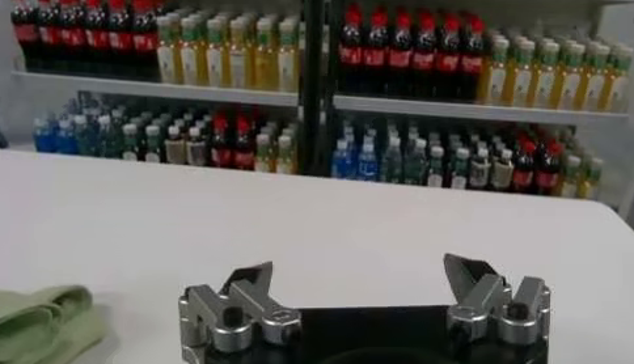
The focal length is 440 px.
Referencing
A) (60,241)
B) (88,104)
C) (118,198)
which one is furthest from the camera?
(88,104)

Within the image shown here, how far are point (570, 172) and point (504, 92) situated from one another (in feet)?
1.08

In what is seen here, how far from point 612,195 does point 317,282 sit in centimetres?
130.6

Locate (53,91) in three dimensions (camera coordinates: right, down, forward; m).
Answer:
(-0.921, -0.319, 1.584)

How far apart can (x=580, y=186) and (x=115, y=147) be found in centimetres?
149.4

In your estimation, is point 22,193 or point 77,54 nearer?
point 22,193

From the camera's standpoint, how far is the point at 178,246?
0.47 m

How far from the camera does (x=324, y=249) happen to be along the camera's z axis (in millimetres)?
476

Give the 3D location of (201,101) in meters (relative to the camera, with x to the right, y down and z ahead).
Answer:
(-0.414, -0.291, 1.599)

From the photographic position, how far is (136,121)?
4.846ft

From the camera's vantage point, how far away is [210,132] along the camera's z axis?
4.726 feet

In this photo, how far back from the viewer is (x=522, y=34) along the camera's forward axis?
1.29m

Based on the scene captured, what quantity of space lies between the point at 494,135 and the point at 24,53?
1513 mm

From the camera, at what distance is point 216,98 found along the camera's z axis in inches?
52.45

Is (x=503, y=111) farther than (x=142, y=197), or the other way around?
(x=503, y=111)

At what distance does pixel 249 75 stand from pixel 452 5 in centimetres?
69.9

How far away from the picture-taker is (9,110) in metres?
1.43

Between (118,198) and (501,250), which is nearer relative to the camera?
(501,250)

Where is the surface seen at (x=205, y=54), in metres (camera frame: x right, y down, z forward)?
(-0.332, -0.382, 1.320)

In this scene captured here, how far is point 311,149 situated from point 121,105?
2.428ft

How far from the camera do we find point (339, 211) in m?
0.55

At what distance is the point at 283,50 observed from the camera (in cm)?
127.7

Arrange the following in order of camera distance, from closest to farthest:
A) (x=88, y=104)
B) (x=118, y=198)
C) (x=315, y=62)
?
(x=118, y=198)
(x=315, y=62)
(x=88, y=104)
